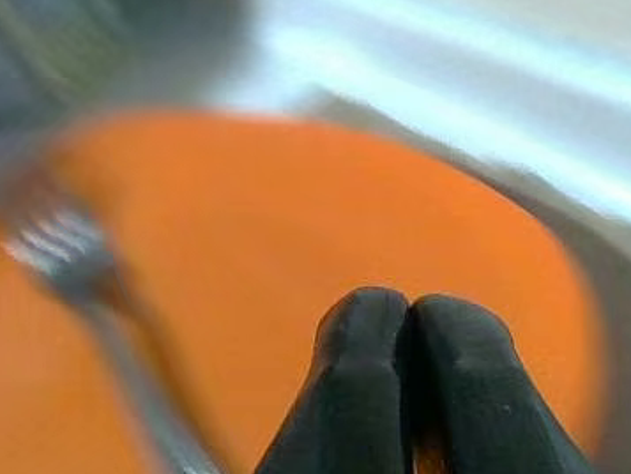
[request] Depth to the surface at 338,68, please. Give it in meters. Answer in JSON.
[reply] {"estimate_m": 0.306}
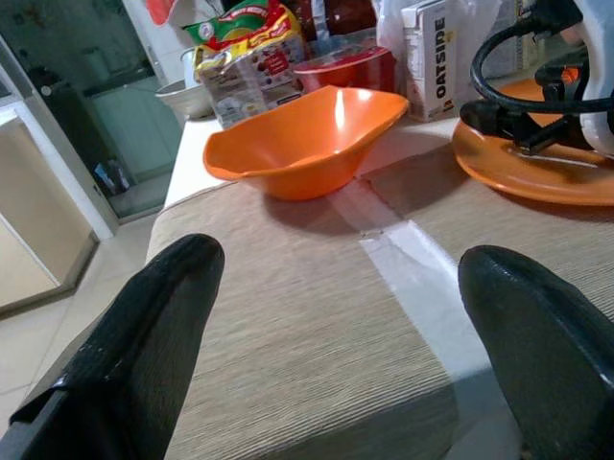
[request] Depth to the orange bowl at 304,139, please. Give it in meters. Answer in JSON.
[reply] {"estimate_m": 0.439}
